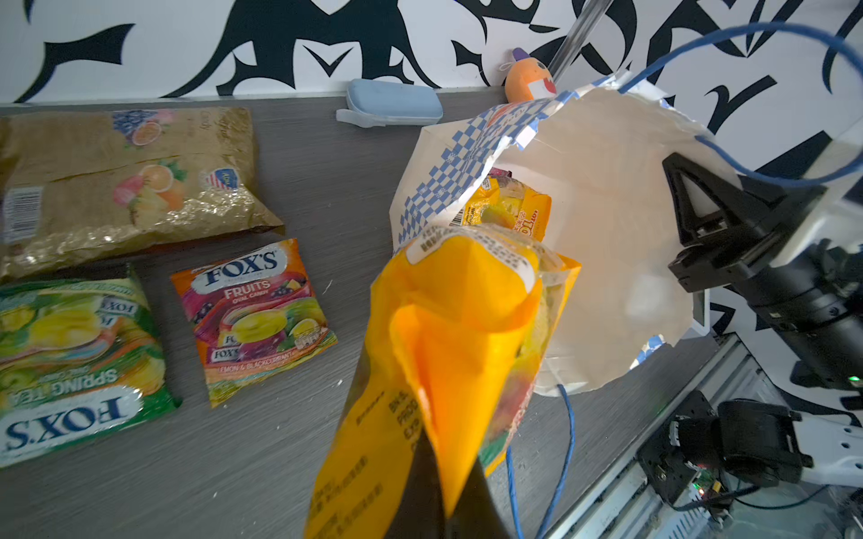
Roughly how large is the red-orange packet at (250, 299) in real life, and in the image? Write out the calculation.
Actual size ≈ 13.6 cm
Edges: (237, 257), (274, 373)
Apparent size = √((274 - 237)² + (373 - 257)²) = 122 px
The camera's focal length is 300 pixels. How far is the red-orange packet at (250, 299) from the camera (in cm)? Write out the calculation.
Distance from the camera = focal length · actual size / apparent size = 300 · 13.6 / 122 = 33.4 cm
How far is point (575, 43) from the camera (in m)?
0.70
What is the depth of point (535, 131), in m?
0.18
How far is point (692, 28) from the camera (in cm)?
57.1
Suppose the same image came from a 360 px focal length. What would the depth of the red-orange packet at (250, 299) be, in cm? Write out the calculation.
Distance from the camera = focal length · actual size / apparent size = 360 · 13.6 / 122 = 40.1 cm
